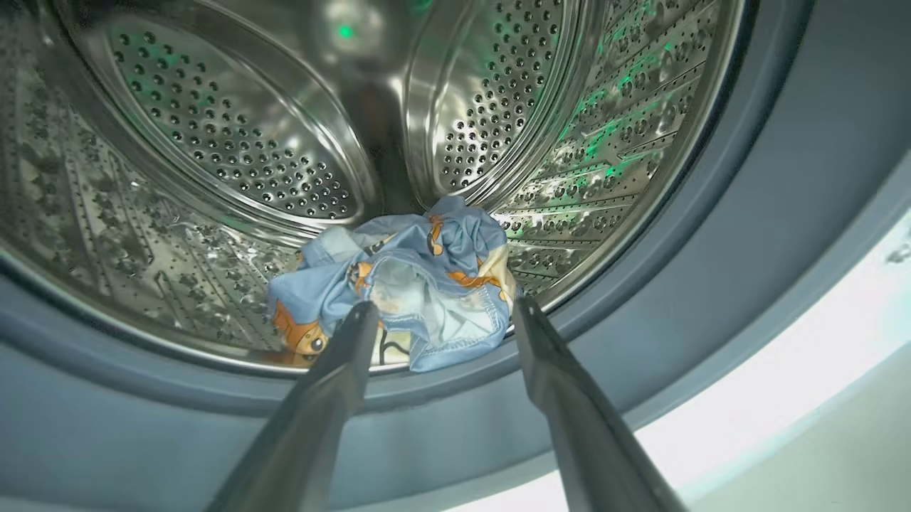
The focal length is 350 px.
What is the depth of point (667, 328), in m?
0.15
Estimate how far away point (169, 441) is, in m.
0.13
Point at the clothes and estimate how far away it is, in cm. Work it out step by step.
Position in the image: (405, 284)
Opposite edges: (277, 327), (507, 265)
Size in pixels = √((507 - 277)² + (327 - 265)²) = 238 px
True size ≈ 14.6 cm
Distance from the camera = focal length · true size / size in pixels = 350 · 14.6 / 238 = 21.5 cm
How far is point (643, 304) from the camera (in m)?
0.17
